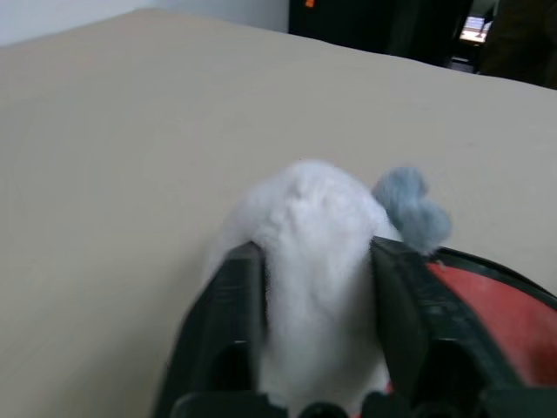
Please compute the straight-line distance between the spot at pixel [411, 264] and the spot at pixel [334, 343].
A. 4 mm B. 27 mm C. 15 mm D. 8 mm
B
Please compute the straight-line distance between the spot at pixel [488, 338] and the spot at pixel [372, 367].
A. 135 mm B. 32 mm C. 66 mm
B
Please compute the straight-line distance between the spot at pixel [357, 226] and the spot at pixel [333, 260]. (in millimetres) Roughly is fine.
13 mm
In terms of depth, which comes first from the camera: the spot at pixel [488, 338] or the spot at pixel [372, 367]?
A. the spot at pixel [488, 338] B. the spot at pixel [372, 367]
A
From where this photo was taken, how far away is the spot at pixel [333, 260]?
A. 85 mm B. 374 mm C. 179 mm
A
